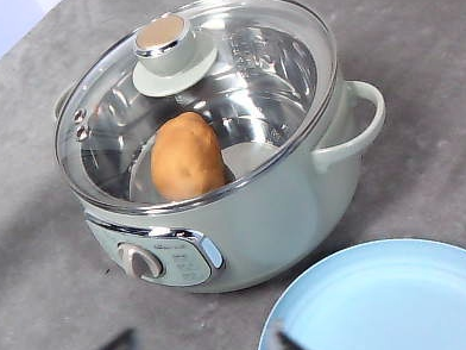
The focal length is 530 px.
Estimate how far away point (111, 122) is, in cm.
49.1
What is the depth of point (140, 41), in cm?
39.7
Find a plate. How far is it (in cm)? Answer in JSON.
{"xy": [422, 323], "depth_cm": 39.9}
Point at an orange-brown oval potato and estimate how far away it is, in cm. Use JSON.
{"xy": [187, 160], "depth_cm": 44.5}
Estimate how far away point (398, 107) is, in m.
0.530
